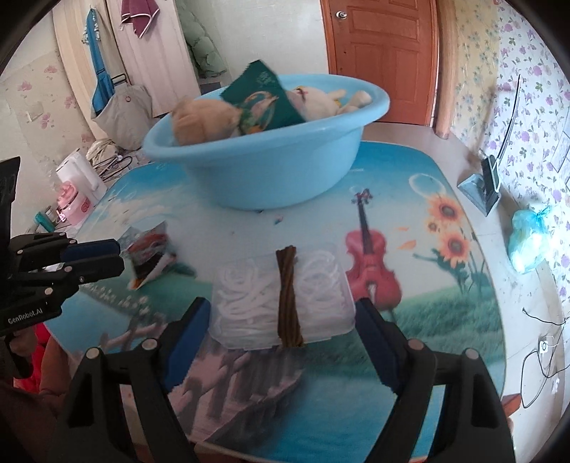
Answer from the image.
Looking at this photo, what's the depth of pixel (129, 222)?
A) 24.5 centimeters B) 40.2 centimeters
A
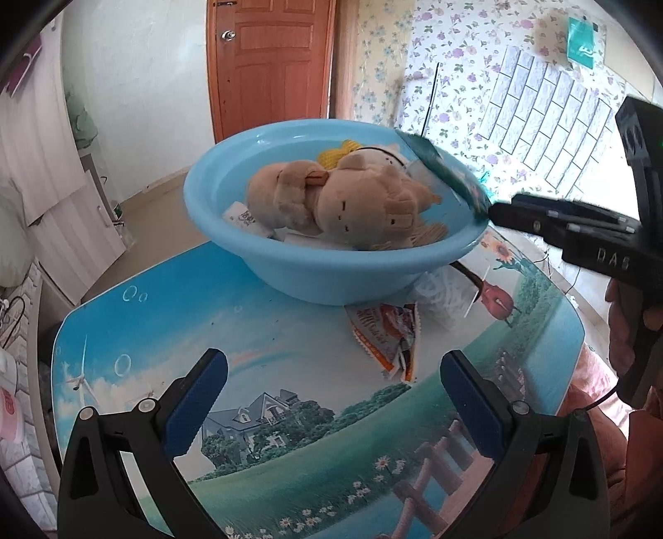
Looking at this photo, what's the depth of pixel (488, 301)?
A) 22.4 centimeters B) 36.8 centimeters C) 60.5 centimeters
A
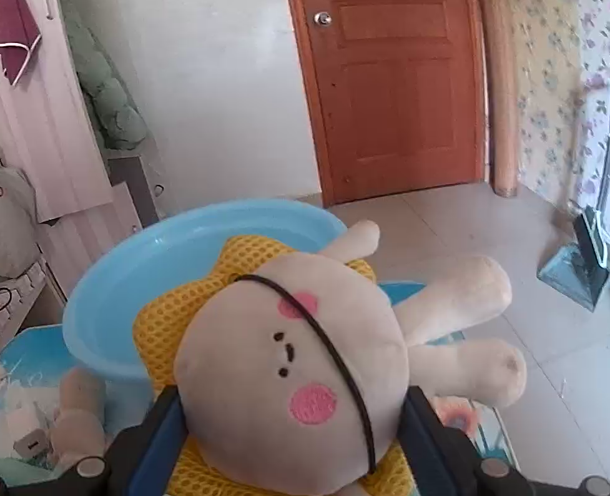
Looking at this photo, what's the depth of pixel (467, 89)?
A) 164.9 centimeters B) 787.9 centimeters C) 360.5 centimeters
A
